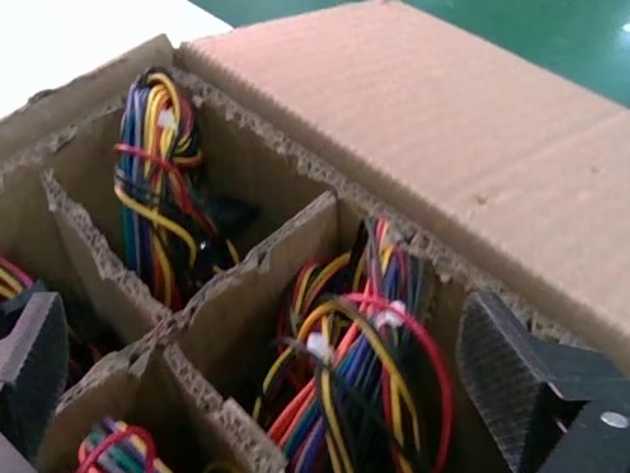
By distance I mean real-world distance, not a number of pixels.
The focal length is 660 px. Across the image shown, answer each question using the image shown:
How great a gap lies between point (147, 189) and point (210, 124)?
64 millimetres

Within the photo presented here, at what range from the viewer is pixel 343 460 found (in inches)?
6.42

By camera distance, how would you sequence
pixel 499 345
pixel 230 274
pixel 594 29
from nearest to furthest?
pixel 499 345 → pixel 230 274 → pixel 594 29

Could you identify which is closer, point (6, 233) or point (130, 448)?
point (130, 448)

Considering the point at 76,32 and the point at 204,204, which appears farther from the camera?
the point at 76,32

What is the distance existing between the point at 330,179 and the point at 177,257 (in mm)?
57

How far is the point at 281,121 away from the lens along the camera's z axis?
23.8cm

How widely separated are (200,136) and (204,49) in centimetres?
3.4

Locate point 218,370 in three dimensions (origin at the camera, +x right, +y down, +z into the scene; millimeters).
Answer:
(-32, 44, 210)

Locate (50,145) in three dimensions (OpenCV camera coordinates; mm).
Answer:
(-99, -34, 238)

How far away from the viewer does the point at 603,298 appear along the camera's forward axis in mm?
189

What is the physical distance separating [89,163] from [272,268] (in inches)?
3.72

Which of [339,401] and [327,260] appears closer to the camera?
[339,401]

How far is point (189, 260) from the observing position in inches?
8.68

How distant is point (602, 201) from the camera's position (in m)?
0.222

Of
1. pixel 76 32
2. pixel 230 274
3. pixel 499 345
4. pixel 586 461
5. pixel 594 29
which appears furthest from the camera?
pixel 594 29

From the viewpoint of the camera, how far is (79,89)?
0.245 m

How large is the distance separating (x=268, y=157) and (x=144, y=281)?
6.4 centimetres

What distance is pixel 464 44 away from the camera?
30.0cm

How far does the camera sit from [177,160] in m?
0.250

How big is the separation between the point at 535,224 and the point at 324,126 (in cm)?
7.4

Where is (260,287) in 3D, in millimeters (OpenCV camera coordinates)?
(-18, 16, 207)

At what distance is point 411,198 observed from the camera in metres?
0.210
